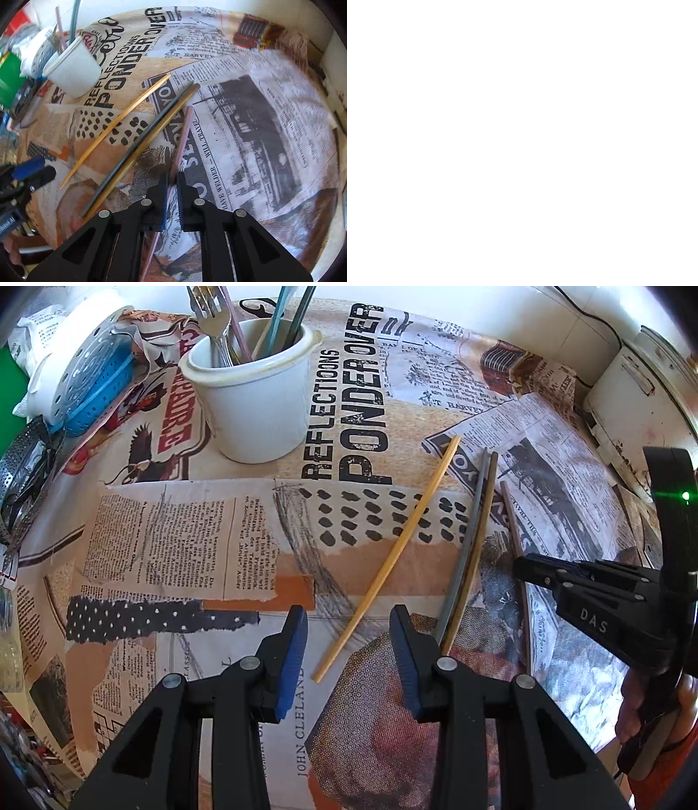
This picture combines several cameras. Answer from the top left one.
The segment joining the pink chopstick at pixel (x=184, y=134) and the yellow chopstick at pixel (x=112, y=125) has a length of 3.6 inches.
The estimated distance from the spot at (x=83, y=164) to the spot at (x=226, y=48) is 11.5 inches.
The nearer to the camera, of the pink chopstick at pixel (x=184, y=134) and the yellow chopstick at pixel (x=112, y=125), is the pink chopstick.
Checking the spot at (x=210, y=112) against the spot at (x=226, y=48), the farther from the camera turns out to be the spot at (x=226, y=48).
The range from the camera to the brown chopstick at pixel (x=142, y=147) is 5.5 inches.
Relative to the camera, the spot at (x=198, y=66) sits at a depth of 6.6 inches.
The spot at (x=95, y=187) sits 5.5 inches from the camera.
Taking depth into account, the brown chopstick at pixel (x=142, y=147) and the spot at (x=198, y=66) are 5.5 inches apart.
